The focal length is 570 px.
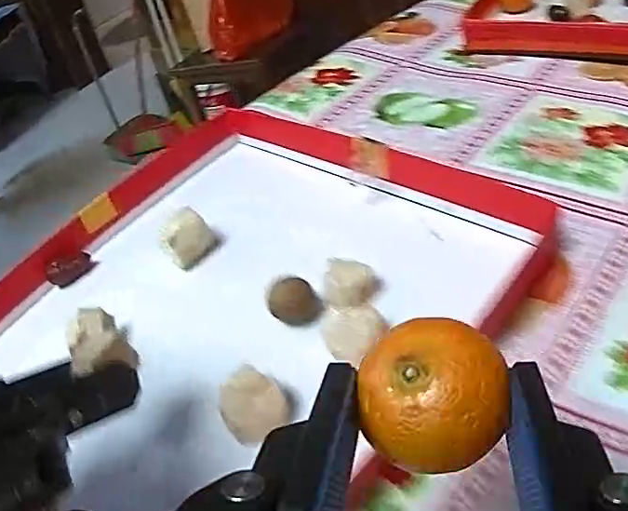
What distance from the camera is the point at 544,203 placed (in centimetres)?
25.2

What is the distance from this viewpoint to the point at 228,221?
352 millimetres

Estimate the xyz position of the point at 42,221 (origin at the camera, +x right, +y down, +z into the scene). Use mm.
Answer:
(-1133, -126, 2181)

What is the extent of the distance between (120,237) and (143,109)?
6.854ft

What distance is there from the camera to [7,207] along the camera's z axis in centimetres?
241.8

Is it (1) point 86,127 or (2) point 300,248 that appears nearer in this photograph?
(2) point 300,248

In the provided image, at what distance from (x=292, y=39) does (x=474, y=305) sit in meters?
1.403

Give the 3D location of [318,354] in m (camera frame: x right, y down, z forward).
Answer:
(0.001, 0.044, 0.254)

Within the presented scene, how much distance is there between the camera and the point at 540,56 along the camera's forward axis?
16.86 inches

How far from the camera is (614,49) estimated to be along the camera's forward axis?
37.8cm

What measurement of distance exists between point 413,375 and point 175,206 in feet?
0.998

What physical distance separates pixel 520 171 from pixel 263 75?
122.6cm

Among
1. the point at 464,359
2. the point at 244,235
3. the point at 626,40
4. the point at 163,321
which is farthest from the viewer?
the point at 626,40

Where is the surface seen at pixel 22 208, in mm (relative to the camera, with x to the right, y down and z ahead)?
(-1328, -197, 2347)

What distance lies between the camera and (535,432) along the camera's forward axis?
0.088m

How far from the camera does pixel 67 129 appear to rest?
2898 millimetres

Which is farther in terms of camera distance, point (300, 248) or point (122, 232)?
point (122, 232)

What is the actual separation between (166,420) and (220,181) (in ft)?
0.627

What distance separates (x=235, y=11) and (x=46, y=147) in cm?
186.6

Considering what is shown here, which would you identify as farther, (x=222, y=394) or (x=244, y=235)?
(x=244, y=235)

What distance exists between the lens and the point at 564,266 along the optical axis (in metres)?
0.256

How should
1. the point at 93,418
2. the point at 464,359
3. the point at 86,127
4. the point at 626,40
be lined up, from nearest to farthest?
the point at 464,359, the point at 93,418, the point at 626,40, the point at 86,127

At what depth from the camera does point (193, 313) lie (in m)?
0.298
